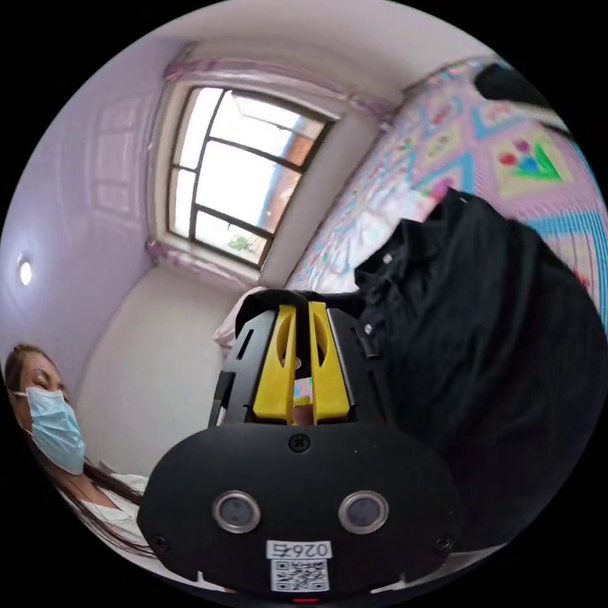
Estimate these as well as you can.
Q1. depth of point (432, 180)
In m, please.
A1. 0.40 metres

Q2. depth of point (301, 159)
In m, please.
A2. 1.61 metres

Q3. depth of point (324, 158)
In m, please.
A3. 1.49 metres

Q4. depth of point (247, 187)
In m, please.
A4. 1.87 metres

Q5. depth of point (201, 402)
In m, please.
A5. 1.89 metres

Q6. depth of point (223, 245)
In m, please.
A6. 2.55 metres

